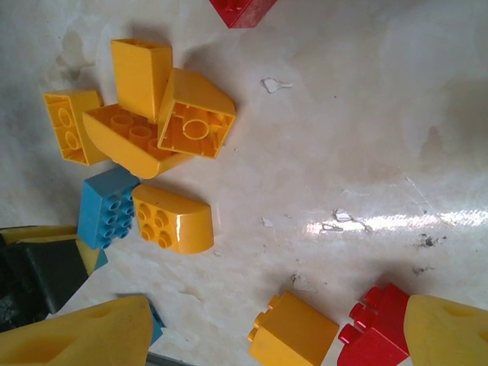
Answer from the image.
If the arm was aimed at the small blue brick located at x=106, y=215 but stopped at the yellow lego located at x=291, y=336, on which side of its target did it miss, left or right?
right
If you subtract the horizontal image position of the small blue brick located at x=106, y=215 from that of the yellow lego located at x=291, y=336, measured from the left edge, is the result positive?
yes
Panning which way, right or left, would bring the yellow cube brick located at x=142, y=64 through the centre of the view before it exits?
left
